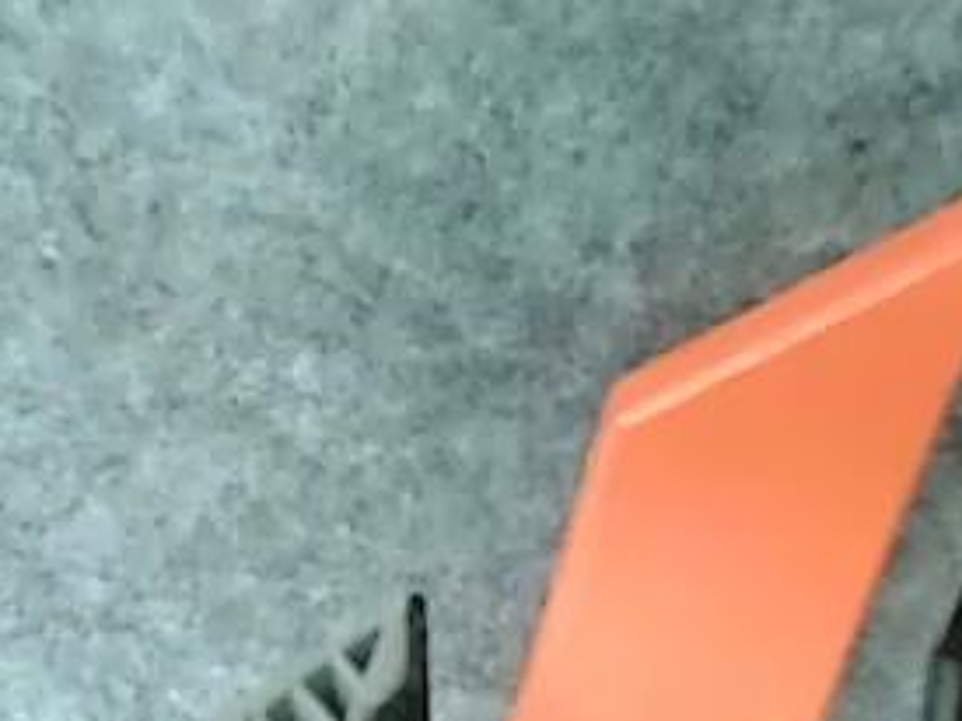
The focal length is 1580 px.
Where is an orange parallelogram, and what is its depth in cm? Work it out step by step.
Location: (753, 463)
Opposite edges: (587, 466), (872, 583)
Apparent size = sqrt((872 - 587)^2 + (583 - 466)^2) = 308 px
True size: about 2.5 cm
Depth = focal length * true size / apparent size = 1580 * 2.5 / 308 = 12.8 cm
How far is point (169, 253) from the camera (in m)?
0.127
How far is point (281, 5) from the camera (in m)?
0.120
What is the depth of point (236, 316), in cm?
12.9
